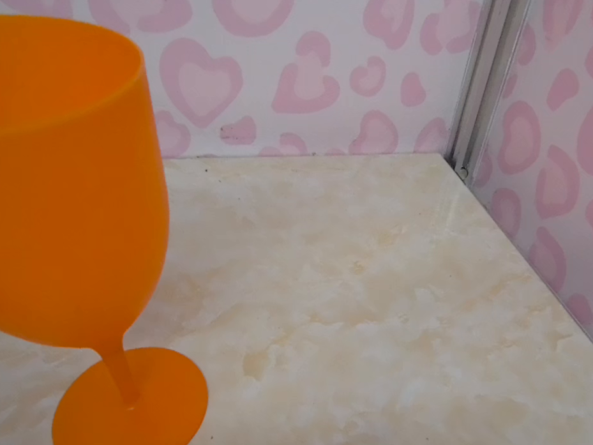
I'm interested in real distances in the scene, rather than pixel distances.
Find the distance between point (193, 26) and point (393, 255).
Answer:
The Euclidean distance from point (193, 26) to point (393, 255) measures 26.4 centimeters.
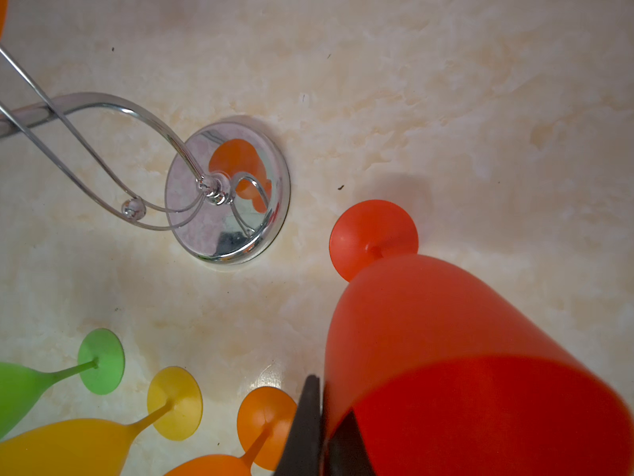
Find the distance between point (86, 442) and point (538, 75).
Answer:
The Euclidean distance from point (86, 442) to point (538, 75) measures 45.4 centimeters.
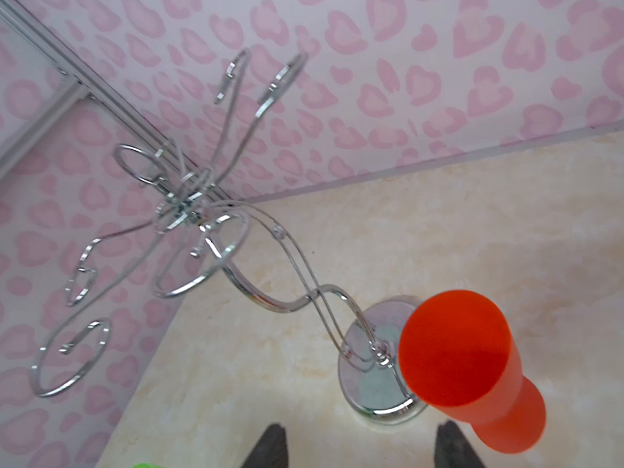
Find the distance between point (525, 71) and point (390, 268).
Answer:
The Euclidean distance from point (525, 71) to point (390, 268) measures 31.8 centimeters.
